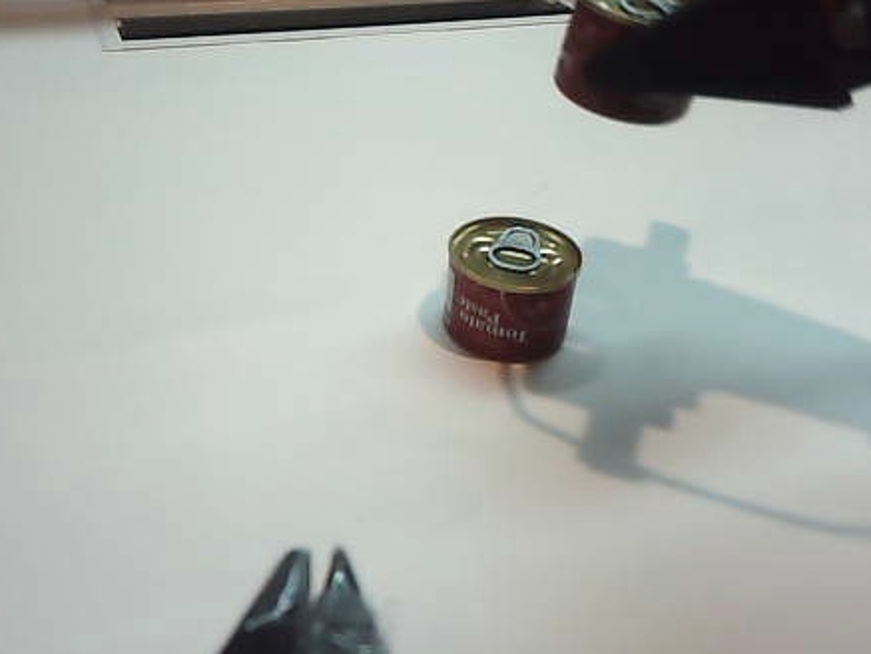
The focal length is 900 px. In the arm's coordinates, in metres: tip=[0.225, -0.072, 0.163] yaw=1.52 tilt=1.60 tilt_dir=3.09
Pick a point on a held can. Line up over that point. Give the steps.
Held can: at (588, 60)
Going straight down, the gripper lands: below the image
Offset right in the image ≈ 0.073 m
Offset up in the image ≈ 0.244 m
Image right, in the arm's axes = (cos(yaw), sin(yaw)) = (cos(1.52), sin(1.52)) = (0.051, 0.999)
Image up, in the arm's axes = (-sin(yaw), cos(yaw)) = (-0.999, 0.051)
Move = offset right × image right + offset up × image up = 0.073 × (0.051, 0.999) + 0.244 × (-0.999, 0.051) = (-0.240, 0.085) m
Target = tip + move = (0.225, -0.072) + (-0.240, 0.085) = (-0.015, 0.013) m
Length of the move = √((-0.240)² + 0.085²) = 0.255 m
Lined up before moving (within 0.02 m)? 0.255 ≥ 0.02, so no
